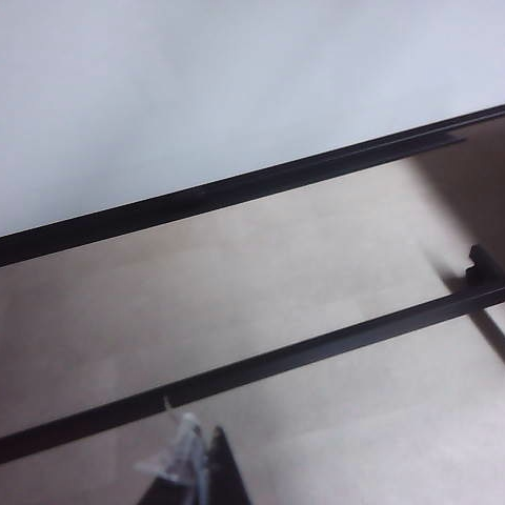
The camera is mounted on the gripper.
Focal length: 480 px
What's the distance from the claw tips to the whiteboard located at [117, 95]?
a: 106.6 cm
b: 182.7 cm
c: 62.2 cm
d: 36.3 cm
d
